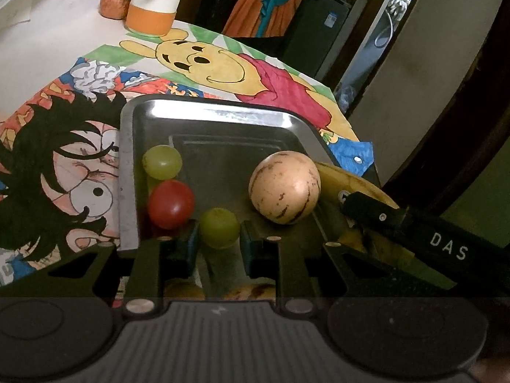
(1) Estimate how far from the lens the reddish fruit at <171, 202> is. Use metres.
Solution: 0.159 metres
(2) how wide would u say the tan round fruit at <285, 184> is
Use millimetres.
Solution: 53 millimetres
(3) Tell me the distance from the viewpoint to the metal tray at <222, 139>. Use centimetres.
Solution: 25.2 centimetres
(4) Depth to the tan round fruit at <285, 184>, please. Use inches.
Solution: 6.9 inches
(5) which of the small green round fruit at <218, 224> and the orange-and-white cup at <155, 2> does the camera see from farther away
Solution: The orange-and-white cup
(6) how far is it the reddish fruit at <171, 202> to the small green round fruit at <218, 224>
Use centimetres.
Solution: 3.2 centimetres
